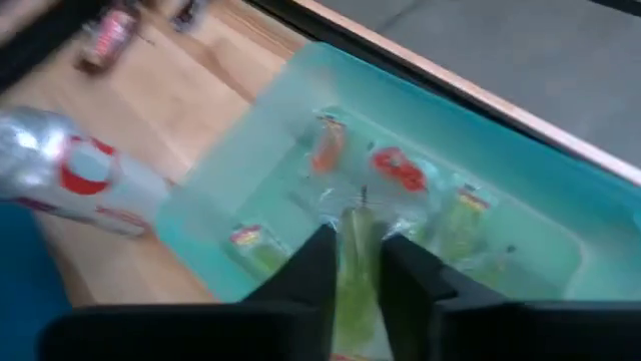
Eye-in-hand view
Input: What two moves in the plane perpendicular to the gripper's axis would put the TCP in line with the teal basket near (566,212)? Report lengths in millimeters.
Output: right by 148 mm / down by 39 mm
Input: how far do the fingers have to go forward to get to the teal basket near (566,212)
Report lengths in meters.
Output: 0.097 m
